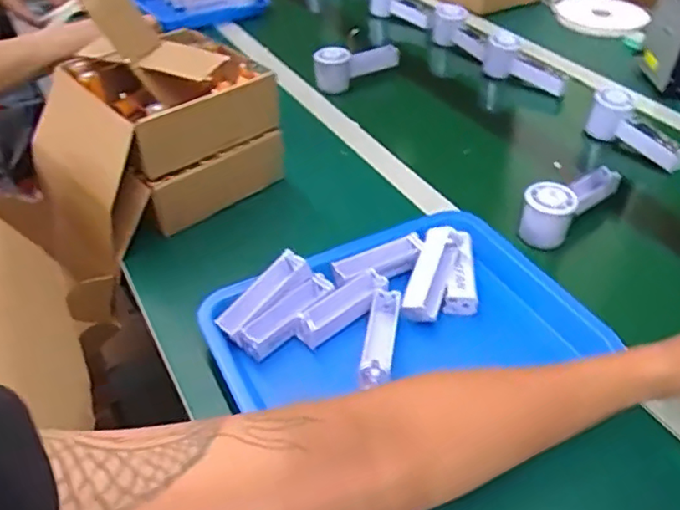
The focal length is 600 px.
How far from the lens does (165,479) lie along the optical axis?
26.4 cm

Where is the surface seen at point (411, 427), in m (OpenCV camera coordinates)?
(0.043, 0.103, 0.356)

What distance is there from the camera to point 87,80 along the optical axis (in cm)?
72.4

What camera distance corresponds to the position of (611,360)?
16.82 inches

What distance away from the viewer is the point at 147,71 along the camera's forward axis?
0.74 m

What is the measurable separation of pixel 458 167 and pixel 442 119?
0.427 ft

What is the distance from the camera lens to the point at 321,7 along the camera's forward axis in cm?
163.5

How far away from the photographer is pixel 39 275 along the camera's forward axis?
2.171ft

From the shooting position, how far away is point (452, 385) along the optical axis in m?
0.38

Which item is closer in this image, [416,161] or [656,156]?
[656,156]

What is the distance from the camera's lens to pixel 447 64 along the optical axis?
4.153 ft

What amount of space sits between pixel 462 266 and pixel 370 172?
1.003ft

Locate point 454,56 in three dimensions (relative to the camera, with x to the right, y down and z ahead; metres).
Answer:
(0.239, -0.415, 1.252)

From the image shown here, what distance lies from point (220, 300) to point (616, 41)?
1075 mm

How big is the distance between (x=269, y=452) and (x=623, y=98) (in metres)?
0.82

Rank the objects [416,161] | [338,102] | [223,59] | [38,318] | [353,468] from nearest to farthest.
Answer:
[353,468] < [38,318] < [223,59] < [338,102] < [416,161]

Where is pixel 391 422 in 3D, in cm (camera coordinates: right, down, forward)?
(3.1, 9.9, 35.3)

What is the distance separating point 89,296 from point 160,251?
0.312 ft

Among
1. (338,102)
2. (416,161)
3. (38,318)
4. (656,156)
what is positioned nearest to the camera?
(38,318)

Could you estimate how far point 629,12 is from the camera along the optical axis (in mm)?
1326

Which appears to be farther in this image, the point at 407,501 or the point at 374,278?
the point at 374,278

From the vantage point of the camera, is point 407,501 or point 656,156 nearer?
point 407,501

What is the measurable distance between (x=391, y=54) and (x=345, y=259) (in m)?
0.57
